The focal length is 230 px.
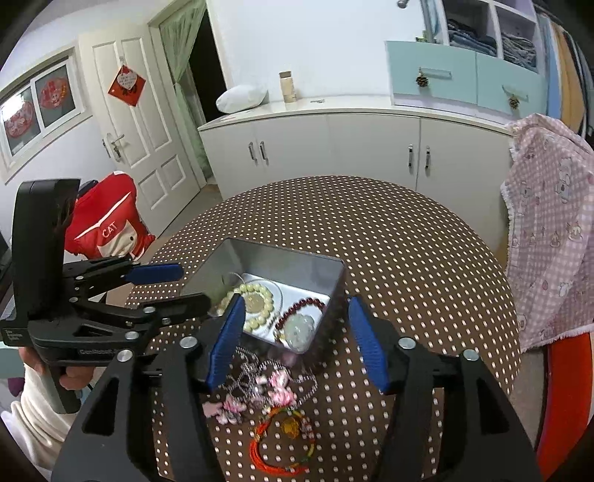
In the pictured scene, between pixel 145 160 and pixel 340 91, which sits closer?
pixel 340 91

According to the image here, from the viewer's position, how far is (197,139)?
2024 mm

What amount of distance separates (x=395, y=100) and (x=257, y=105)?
877mm

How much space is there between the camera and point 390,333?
3.05 inches

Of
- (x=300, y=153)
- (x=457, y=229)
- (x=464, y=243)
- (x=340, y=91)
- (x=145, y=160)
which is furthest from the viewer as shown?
(x=145, y=160)

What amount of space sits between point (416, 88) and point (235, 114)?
1008 mm

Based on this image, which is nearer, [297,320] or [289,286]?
[297,320]

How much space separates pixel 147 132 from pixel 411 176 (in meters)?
1.94

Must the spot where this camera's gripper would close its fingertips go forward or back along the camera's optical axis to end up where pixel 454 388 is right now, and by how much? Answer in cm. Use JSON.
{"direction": "back", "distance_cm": 8.2}

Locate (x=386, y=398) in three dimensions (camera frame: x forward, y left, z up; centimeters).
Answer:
(15.5, -7.8, -13.7)

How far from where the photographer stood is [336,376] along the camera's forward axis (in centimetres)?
18.2

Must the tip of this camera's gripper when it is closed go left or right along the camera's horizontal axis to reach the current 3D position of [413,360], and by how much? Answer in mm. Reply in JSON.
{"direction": "right", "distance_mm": 36}

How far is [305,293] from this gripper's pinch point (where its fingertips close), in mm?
130

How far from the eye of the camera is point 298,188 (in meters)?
0.45

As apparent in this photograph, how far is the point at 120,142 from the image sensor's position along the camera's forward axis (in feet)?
4.01

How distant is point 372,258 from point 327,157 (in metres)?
0.77

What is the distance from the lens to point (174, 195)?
74.67 inches

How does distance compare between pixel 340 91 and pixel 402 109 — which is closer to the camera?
pixel 402 109

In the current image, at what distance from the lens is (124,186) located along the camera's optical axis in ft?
2.55

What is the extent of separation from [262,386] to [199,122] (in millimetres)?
2584

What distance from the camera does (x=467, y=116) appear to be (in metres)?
0.61

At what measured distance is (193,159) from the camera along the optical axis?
207.0 centimetres

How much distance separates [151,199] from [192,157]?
0.68 meters

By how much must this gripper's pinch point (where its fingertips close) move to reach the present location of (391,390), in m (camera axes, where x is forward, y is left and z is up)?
(-0.075, -0.028, -0.009)

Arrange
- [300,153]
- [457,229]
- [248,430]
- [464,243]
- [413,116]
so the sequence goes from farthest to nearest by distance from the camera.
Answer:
[300,153], [413,116], [457,229], [464,243], [248,430]

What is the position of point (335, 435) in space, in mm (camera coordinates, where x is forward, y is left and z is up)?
(139, -33, -163)

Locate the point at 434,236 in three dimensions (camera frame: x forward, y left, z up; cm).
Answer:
(28.5, -19.7, 0.8)
